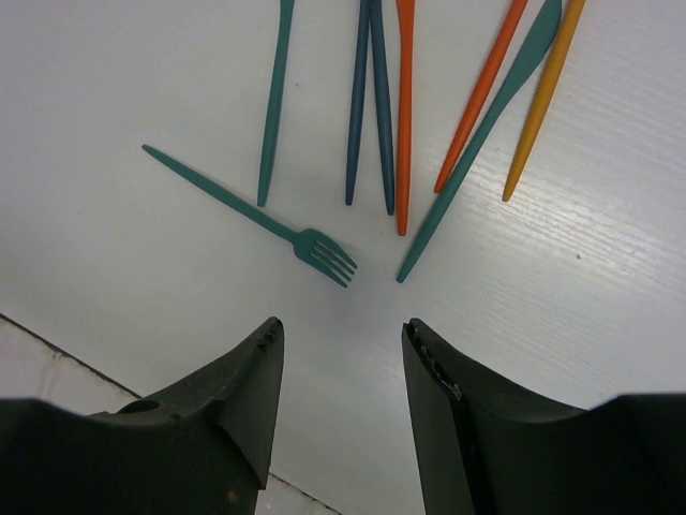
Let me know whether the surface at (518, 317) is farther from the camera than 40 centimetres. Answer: Nope.
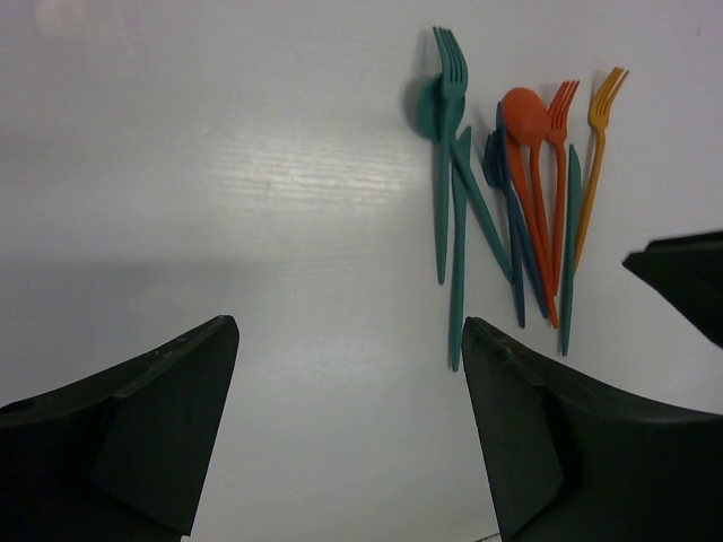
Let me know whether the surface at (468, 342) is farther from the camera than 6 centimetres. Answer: Yep.
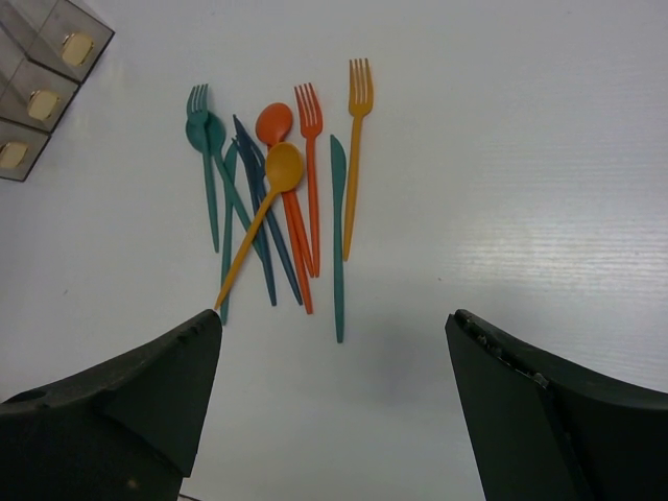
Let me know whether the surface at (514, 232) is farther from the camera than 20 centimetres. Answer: Yep.
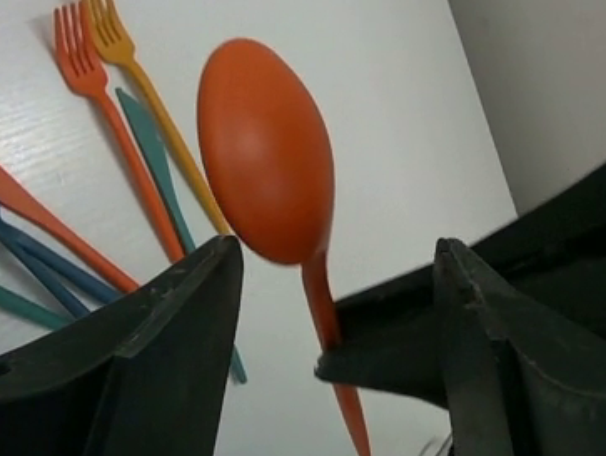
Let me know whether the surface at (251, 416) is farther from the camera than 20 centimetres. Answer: Yep.
